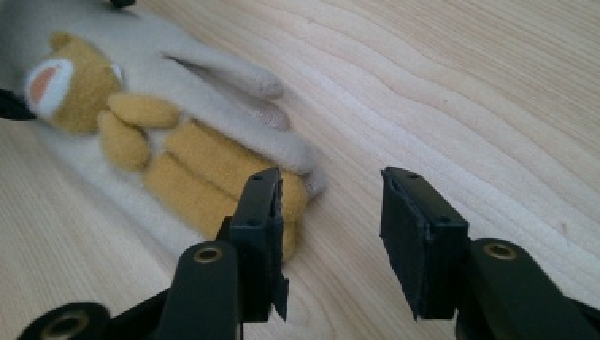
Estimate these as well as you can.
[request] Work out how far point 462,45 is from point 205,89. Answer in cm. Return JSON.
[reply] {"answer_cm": 13.7}
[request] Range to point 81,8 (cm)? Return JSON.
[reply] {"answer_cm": 18.1}
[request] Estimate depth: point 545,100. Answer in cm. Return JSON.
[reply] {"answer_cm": 16.7}
